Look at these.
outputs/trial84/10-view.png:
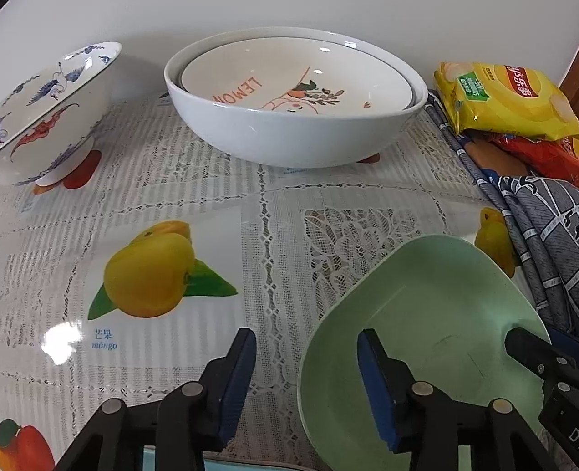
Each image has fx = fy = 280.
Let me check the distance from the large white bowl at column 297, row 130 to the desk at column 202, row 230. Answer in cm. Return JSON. {"value_cm": 7.8}
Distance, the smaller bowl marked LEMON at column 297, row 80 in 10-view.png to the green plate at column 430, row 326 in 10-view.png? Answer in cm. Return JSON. {"value_cm": 24.7}
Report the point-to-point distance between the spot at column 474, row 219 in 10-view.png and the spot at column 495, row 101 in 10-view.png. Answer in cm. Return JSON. {"value_cm": 14.2}
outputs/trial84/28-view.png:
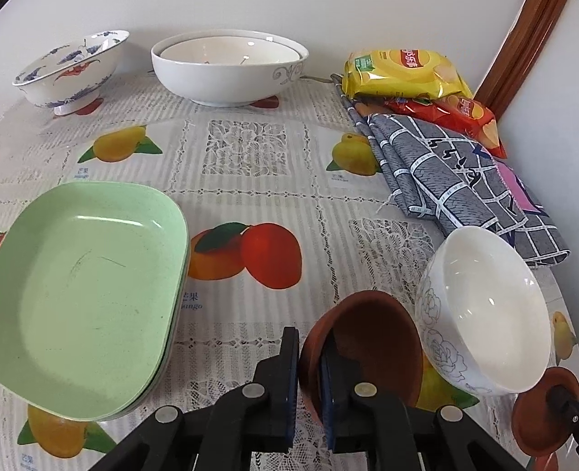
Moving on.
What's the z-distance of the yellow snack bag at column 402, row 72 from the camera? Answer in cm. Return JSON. {"value_cm": 31.7}
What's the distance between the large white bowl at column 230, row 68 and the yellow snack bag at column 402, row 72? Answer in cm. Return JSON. {"value_cm": 23.5}
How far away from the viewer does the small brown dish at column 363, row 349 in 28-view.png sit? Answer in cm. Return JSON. {"value_cm": 12.6}
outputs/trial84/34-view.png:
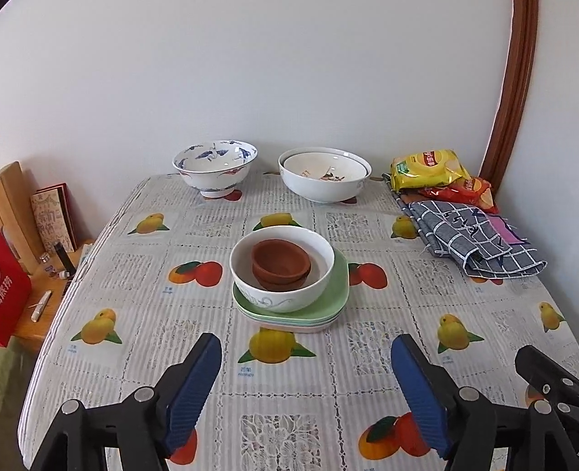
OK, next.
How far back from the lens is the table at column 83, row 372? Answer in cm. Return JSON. {"value_cm": 24.9}
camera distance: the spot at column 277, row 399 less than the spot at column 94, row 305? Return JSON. {"value": true}
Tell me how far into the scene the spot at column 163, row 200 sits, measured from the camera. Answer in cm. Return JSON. {"value_cm": 56.5}
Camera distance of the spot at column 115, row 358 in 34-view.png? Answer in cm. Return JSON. {"value_cm": 27.3}
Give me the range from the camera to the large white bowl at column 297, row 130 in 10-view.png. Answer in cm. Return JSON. {"value_cm": 13.6}
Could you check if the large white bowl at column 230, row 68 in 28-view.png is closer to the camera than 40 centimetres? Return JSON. {"value": true}
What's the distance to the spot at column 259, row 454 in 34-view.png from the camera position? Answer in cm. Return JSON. {"value_cm": 20.5}
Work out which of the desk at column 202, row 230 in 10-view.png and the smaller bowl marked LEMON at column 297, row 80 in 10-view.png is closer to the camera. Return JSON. {"value": "desk"}
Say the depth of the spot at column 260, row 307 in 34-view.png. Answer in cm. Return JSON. {"value_cm": 30.3}
